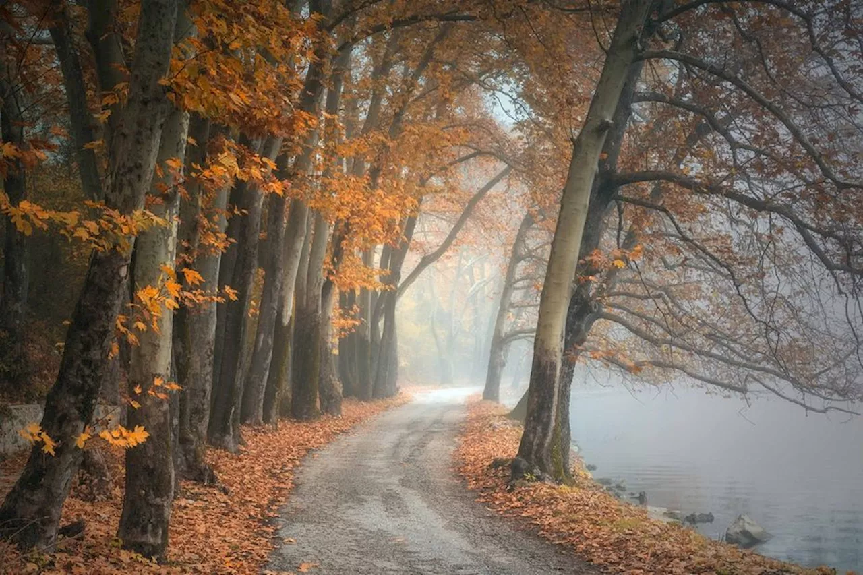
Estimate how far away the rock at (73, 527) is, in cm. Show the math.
Opposite edges: (57, 533), (86, 524)
Real span ≈ 28.1 cm
Span in pixels = √((86 - 57)² + (533 - 524)²) = 30 px
Focal length ≈ 720 px
Distance from the camera = focal length · real span / span in pixels = 720 · 28.1 / 30 = 674.4 cm
